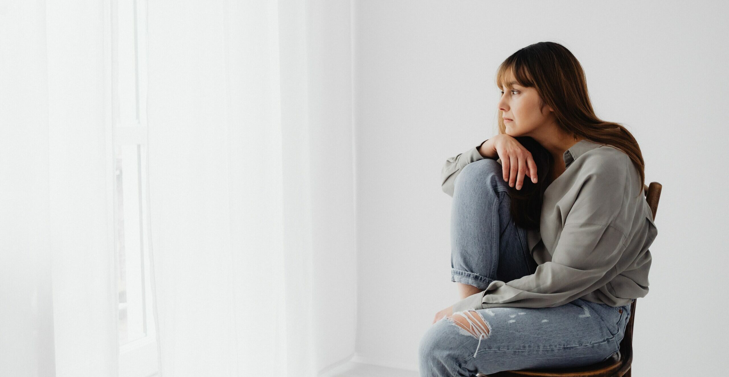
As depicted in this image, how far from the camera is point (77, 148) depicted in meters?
1.12

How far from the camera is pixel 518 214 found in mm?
1091

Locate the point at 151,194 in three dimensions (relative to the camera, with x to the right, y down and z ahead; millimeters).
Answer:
(-544, 14, 1363)

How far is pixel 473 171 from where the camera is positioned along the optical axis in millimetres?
1117

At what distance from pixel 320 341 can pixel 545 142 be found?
129cm

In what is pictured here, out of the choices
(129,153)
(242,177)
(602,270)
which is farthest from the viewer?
(129,153)

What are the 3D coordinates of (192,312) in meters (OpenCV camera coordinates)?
(-0.46, 0.33, 1.42)

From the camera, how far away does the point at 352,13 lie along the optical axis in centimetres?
235

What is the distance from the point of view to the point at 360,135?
2375 mm

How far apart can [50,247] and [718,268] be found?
1.98 m

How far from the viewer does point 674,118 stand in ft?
6.04

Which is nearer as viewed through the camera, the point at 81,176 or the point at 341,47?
the point at 81,176

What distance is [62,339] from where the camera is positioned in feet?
3.56

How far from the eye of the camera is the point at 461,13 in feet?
7.01

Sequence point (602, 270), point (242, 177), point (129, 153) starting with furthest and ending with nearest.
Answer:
1. point (129, 153)
2. point (242, 177)
3. point (602, 270)

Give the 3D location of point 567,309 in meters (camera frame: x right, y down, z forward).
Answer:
(0.38, 0.23, 1.01)

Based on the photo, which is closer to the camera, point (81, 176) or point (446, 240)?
point (81, 176)

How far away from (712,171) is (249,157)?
154 centimetres

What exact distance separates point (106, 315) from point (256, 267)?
0.56 m

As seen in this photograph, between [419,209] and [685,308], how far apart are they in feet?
3.36

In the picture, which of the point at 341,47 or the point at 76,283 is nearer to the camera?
the point at 76,283

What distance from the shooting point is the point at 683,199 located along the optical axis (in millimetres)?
1850

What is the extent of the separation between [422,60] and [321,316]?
1.13 meters
